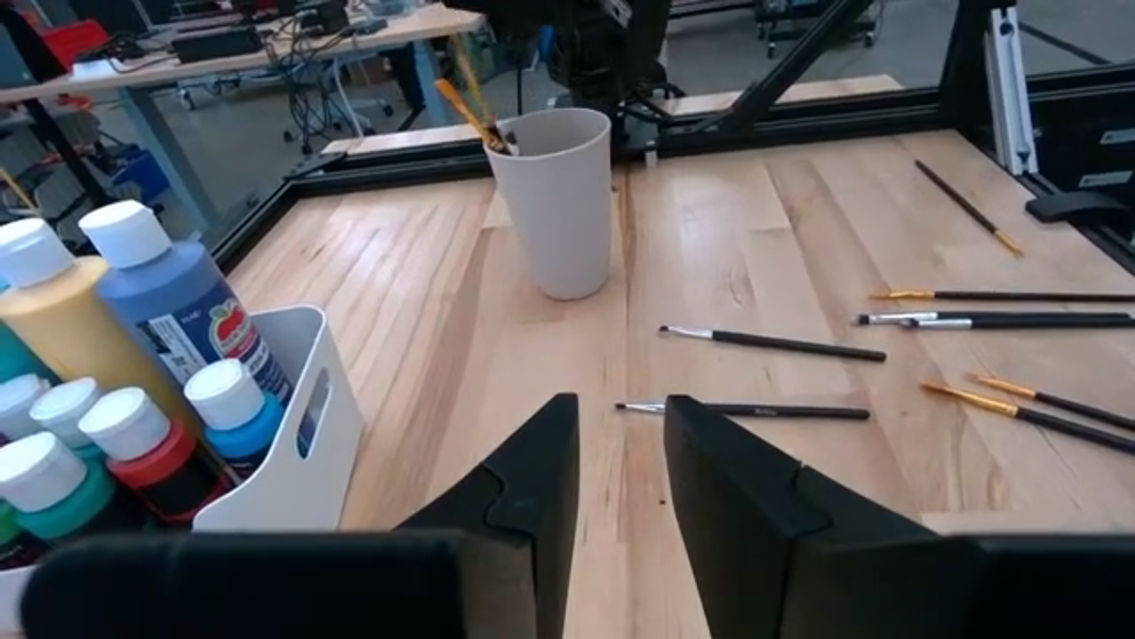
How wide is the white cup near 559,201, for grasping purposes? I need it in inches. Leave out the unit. 3
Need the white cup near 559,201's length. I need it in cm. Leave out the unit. 13
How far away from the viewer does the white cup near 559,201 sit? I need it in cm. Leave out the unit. 37
